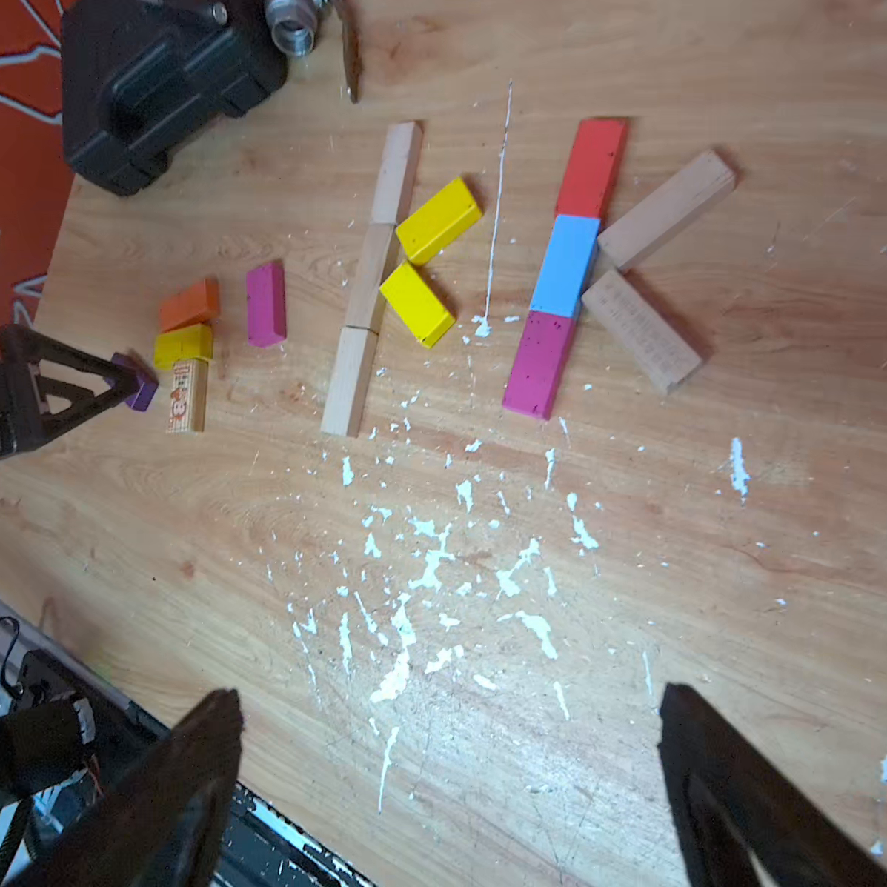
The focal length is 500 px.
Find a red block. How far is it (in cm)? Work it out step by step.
Position in the image: (598, 147)
Endpoints: (579, 216), (605, 119)
Size in the image = sqrt((605 - 579)^2 + (216 - 119)^2) = 100 px
Actual size: about 6.1 cm
Depth = focal length * actual size / size in the image = 500 * 6.1 / 100 = 30.5 cm
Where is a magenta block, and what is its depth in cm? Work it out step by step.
Position in the image: (544, 347)
Endpoints: (524, 414), (553, 315)
Size in the image = sqrt((553 - 524)^2 + (414 - 315)^2) = 103 px
Actual size: about 6.1 cm
Depth = focal length * actual size / size in the image = 500 * 6.1 / 103 = 29.6 cm
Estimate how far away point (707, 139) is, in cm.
30.4
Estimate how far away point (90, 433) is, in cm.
50.7
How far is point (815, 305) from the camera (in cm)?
26.8
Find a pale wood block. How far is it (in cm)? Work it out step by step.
Position in the image: (662, 354)
Endpoints: (593, 284), (685, 380)
Size in the image = sqrt((685 - 593)^2 + (380 - 284)^2) = 133 px
Actual size: about 7.6 cm
Depth = focal length * actual size / size in the image = 500 * 7.6 / 133 = 28.6 cm
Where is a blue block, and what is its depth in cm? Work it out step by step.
Position in the image: (573, 230)
Endpoints: (553, 314), (579, 217)
Size in the image = sqrt((579 - 553)^2 + (314 - 217)^2) = 100 px
Actual size: about 6.0 cm
Depth = focal length * actual size / size in the image = 500 * 6.0 / 100 = 30.0 cm
